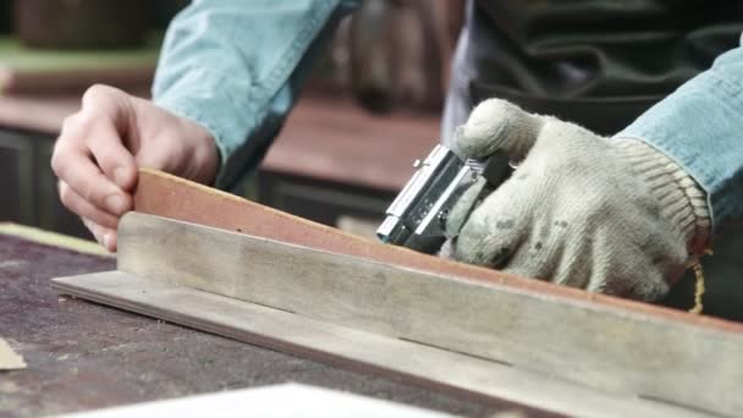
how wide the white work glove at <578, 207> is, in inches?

Approx. 3.5 inches.

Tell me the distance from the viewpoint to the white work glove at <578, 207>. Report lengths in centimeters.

Approx. 99.2 centimeters.

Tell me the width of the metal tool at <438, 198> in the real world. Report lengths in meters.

Approx. 0.047 meters.

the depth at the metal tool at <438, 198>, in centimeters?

Approx. 103.7 centimeters.

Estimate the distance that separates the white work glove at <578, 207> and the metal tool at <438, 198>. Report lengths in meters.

Approx. 0.091 meters.

